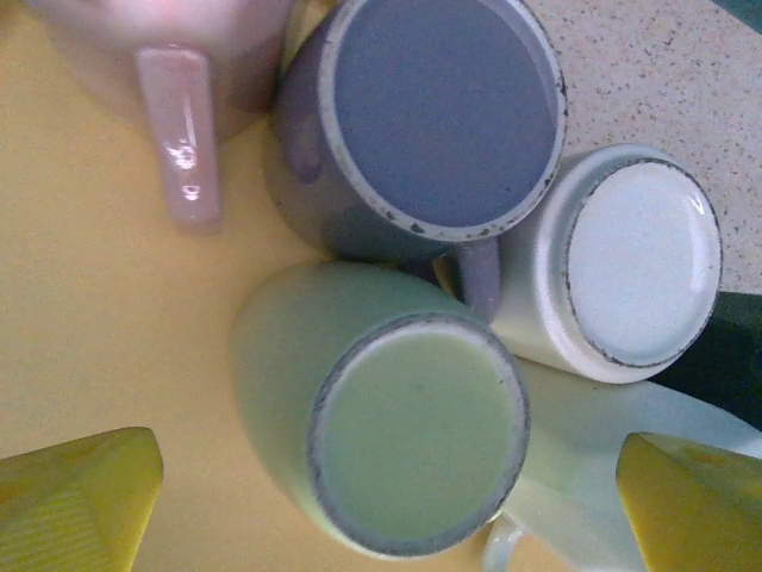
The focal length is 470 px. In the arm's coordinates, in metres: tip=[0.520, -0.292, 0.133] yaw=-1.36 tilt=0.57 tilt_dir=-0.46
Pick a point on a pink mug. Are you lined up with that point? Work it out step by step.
Pink mug: pixel (186, 68)
Spot straight below the gripper: (372, 440)
Gap right in the picture ≈ -0.038 m
Gap up in the picture ≈ 0.083 m
Picture right, in the arm's axes = (cos(yaw), sin(yaw)) = (cos(-1.36), sin(-1.36)) = (0.209, -0.978)
Picture up, in the arm's axes = (-sin(yaw), cos(yaw)) = (0.978, 0.209)
Move = gap right × picture right + gap up × picture up = -0.038 × (0.209, -0.978) + 0.083 × (0.978, 0.209) = (0.073, 0.055) m
New position = tip + move = (0.520, -0.292) + (0.073, 0.055) = (0.593, -0.237) m
Distance to move = √(0.073² + 0.055²) = 0.091 m
Lined up (within 0.02 m)? 0.091 ≥ 0.02, so no
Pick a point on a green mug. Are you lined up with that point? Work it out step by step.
Green mug: pixel (382, 398)
Spot straight below the gripper: (372, 440)
Gap right in the picture ≈ 0.002 m
Gap up in the picture ≈ 0.010 m
Picture right, in the arm's axes = (cos(yaw), sin(yaw)) = (cos(-1.36), sin(-1.36)) = (0.209, -0.978)
Picture up, in the arm's axes = (-sin(yaw), cos(yaw)) = (0.978, 0.209)
Move = gap right × picture right + gap up × picture up = 0.002 × (0.209, -0.978) + 0.010 × (0.978, 0.209) = (0.010, 0.000) m
New position = tip + move = (0.520, -0.292) + (0.010, 0.000) = (0.530, -0.292) m
Distance to move = √(0.010² + 0.000²) = 0.010 m
Lined up (within 0.02 m)? 0.010 < 0.02, so yes
